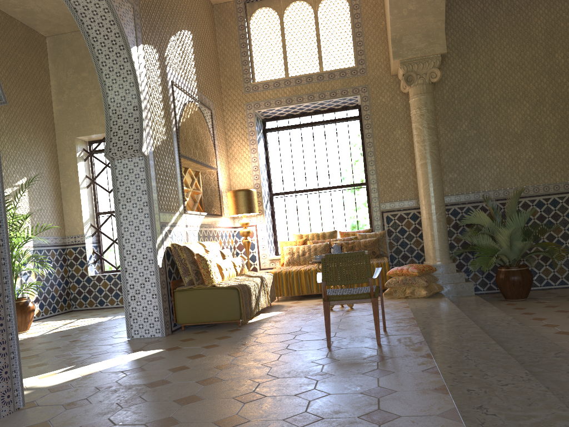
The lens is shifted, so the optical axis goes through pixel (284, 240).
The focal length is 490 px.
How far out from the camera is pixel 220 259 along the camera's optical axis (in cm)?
997

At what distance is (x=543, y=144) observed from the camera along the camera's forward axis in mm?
11892

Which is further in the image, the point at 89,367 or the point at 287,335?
the point at 287,335

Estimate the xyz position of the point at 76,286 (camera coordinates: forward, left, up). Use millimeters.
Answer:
(14197, 6005, -1299)

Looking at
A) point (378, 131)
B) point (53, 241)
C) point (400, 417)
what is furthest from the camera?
point (53, 241)

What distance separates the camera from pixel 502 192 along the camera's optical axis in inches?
475

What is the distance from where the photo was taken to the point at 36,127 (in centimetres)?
1345

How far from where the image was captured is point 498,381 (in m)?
4.41

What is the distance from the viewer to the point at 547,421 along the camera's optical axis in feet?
11.3

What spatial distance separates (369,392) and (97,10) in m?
7.05

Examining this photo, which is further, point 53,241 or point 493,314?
point 53,241

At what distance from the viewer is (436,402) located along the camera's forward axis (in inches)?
158

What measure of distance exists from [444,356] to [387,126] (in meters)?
8.31

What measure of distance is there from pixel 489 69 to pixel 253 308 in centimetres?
835

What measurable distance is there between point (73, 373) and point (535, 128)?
37.2ft

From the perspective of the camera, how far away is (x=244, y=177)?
1324 cm

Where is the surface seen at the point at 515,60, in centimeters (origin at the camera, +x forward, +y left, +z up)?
(1196, -563, 439)

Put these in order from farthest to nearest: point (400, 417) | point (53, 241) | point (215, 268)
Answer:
point (53, 241), point (215, 268), point (400, 417)

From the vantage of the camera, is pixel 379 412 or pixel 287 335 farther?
pixel 287 335

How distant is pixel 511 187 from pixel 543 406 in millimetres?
9415

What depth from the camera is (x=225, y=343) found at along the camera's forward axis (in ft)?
24.1

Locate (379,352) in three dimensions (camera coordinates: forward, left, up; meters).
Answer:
(5.84, -1.12, -1.33)

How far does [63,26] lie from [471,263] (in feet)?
41.0
